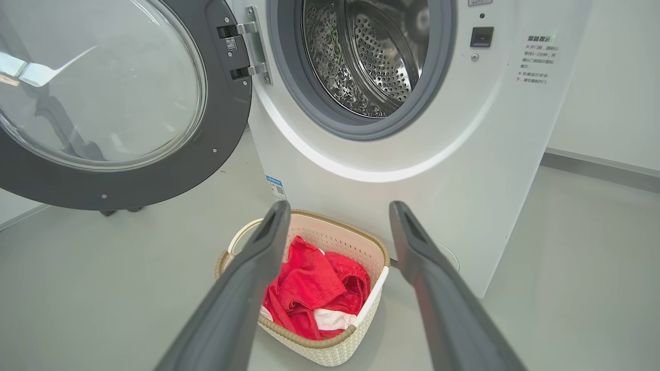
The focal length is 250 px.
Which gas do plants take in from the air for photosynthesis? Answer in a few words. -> Carbon dioxide
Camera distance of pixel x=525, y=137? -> 11.8 inches
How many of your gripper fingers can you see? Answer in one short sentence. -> You can see two gripper fingers.
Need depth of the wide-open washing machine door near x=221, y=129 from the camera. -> 19.6 inches
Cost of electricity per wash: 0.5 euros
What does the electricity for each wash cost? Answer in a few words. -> 0.5 euros per wash
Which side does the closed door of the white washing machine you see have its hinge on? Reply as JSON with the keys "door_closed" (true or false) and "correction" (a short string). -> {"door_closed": false, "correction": "The door is open, and its hinge is on the left of the opening."}
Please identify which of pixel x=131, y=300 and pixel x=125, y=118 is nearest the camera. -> pixel x=125, y=118
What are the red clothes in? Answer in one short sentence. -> The red clothes are in a cream-coloured basket.
